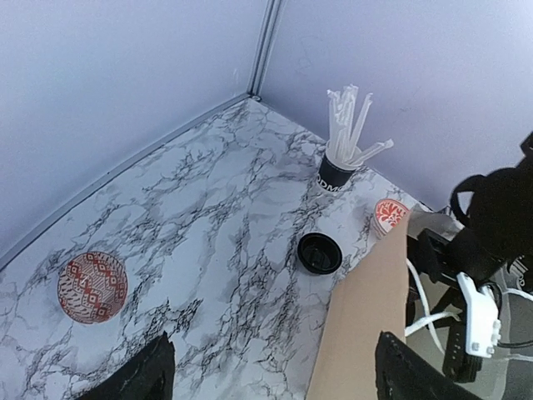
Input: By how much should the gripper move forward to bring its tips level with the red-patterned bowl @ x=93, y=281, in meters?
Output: Close to 0.240 m.
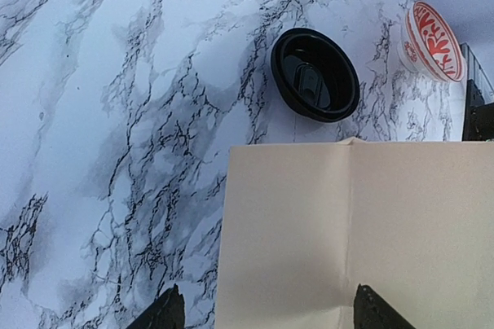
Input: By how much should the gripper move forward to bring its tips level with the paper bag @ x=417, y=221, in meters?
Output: Close to 0.014 m.
